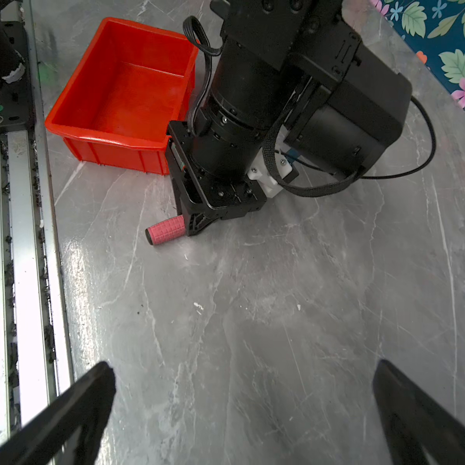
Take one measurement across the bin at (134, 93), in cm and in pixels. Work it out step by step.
Physical size ≈ 20.5 cm
Edges: (101, 164), (145, 24)
Size in the image = √((145 − 101)² + (164 − 24)²) = 147 px
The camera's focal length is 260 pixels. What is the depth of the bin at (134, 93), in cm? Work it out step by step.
Depth = focal length × physical size ÷ size in the image = 260 × 20.5 ÷ 147 = 36.3 cm
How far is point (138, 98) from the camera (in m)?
0.40
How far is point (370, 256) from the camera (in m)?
0.36
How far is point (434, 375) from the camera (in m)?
0.30
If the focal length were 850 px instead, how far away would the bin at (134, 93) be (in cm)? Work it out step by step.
Depth = focal length × physical size ÷ size in the image = 850 × 20.5 ÷ 147 = 118.5 cm
